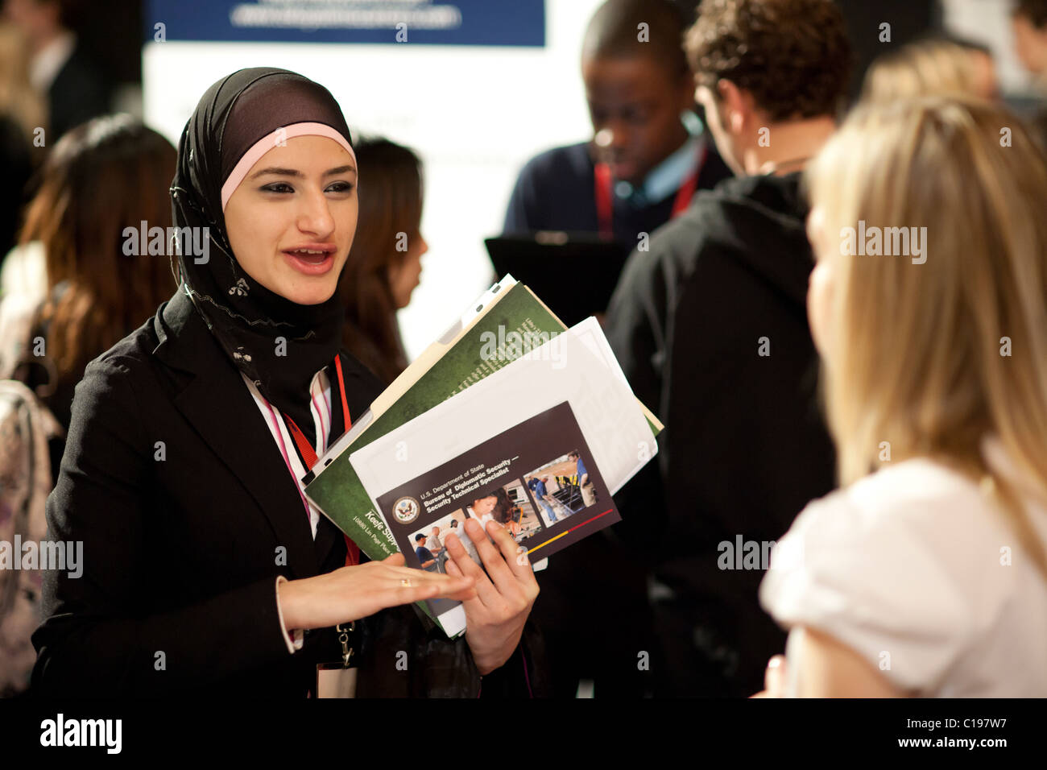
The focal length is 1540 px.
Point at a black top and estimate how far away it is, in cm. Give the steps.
Location: (723, 396)
Endpoints: (723, 182), (740, 689)
Span in the image = sqrt((740 - 723)^2 + (689 - 182)^2) = 507 px
Real span: about 63.5 cm
Distance = focal length * real span / span in the image = 1540 * 63.5 / 507 = 192.9 cm
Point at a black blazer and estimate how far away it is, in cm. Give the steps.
Location: (204, 540)
Endpoints: (74, 401), (363, 695)
Span in the image = sqrt((363 - 74)^2 + (695 - 401)^2) = 412 px
Real span: about 40.0 cm
Distance = focal length * real span / span in the image = 1540 * 40.0 / 412 = 149.5 cm
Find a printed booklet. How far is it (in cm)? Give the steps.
Location: (505, 494)
Endpoints: (396, 540), (595, 462)
Span in the image = sqrt((595 - 396)^2 + (540 - 462)^2) = 214 px
Real span: about 20.7 cm
Distance = focal length * real span / span in the image = 1540 * 20.7 / 214 = 149.0 cm
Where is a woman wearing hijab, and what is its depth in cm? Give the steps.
Location: (243, 450)
Endpoints: (233, 79), (258, 692)
Span in the image = sqrt((258 - 233)^2 + (692 - 79)^2) = 614 px
Real span: about 60.7 cm
Distance = focal length * real span / span in the image = 1540 * 60.7 / 614 = 152.2 cm
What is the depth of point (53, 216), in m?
2.161
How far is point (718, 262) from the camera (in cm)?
194.8
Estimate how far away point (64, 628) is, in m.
1.447
